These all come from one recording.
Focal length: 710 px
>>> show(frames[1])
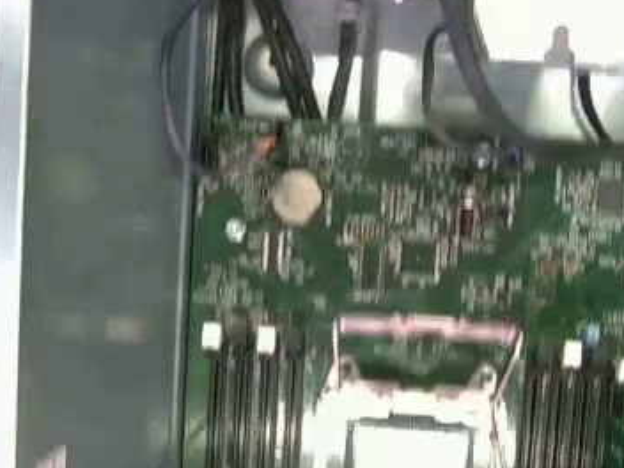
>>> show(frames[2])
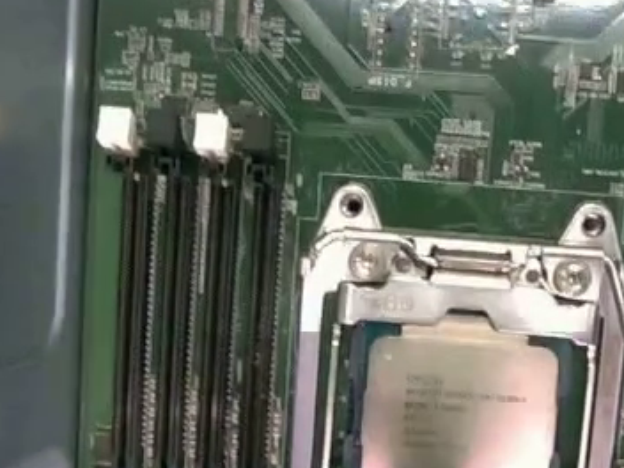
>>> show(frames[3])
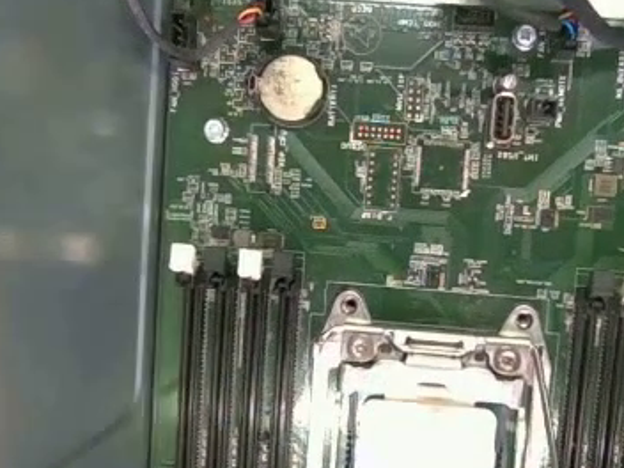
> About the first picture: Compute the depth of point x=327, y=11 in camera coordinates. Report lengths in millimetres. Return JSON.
{"value_mm": 297}
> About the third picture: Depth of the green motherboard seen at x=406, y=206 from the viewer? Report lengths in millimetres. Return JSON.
{"value_mm": 225}
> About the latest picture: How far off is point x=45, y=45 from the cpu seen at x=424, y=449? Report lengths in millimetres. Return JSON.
{"value_mm": 155}
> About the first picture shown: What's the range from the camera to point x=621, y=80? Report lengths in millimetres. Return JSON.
{"value_mm": 282}
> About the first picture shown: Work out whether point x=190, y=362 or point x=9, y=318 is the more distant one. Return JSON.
{"value": "point x=190, y=362"}
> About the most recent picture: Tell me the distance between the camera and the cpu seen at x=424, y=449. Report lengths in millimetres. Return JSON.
{"value_mm": 218}
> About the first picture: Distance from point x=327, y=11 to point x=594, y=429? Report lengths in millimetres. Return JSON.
{"value_mm": 203}
